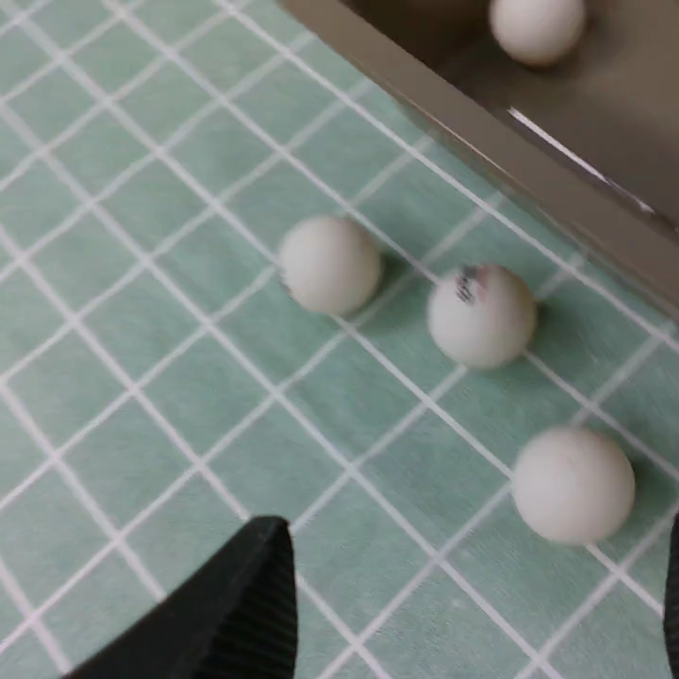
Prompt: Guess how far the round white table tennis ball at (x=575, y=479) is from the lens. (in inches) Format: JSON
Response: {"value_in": 11.1}

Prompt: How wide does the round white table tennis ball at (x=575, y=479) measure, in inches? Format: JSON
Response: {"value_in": 1.6}

